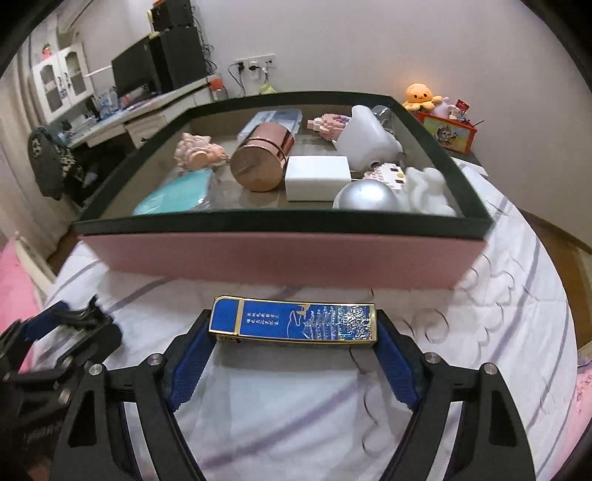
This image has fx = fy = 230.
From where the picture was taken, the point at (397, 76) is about 80.9cm away.
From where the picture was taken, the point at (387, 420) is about 8.4cm away.
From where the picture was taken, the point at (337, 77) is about 92.0cm away.
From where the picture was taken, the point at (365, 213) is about 8.9cm away.
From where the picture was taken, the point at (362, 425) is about 8.4cm away.
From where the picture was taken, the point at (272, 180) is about 17.9cm away.
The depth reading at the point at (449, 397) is 4.8cm.
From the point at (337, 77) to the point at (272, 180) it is 117.0cm.
